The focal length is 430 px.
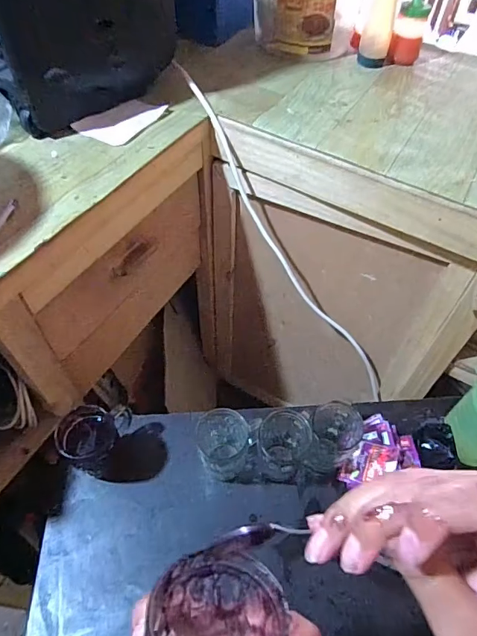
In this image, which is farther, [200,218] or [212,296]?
[212,296]

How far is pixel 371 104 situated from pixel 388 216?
0.256 meters

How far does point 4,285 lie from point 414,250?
2.134 ft

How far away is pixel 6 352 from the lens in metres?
0.608

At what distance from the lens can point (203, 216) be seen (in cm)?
92.3

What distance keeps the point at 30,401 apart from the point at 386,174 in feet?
2.227

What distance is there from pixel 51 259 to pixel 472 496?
1.901 ft

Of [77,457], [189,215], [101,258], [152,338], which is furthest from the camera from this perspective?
[152,338]

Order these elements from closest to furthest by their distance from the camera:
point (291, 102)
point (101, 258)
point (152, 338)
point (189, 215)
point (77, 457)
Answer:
point (77, 457)
point (101, 258)
point (291, 102)
point (189, 215)
point (152, 338)

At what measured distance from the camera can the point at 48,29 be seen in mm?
613

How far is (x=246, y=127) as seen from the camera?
2.453 ft

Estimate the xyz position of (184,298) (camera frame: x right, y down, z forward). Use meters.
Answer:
(-0.146, -0.053, 1.180)

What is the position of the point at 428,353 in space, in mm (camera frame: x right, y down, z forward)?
(404, 76, 900)

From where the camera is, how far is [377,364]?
39.69 inches

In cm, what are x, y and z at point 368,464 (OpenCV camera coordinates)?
(20.3, 22.9, 66.7)

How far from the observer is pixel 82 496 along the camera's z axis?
0.674m

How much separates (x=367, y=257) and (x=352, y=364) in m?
0.324

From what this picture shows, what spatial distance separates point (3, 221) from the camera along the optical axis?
1.932ft

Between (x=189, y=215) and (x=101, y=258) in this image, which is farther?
(x=189, y=215)

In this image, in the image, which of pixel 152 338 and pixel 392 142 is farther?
pixel 152 338

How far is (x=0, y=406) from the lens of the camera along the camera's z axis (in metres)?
0.747

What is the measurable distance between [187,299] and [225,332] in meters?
0.150

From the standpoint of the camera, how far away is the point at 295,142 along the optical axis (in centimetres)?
72.2
